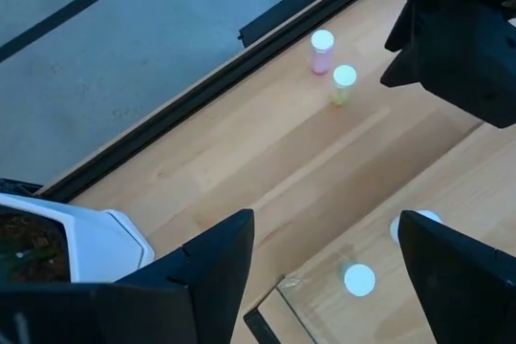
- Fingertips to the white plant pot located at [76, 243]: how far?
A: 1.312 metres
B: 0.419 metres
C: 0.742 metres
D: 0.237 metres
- D
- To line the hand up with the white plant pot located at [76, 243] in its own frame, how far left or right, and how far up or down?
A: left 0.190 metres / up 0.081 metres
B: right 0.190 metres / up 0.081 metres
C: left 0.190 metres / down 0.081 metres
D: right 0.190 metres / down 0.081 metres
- C
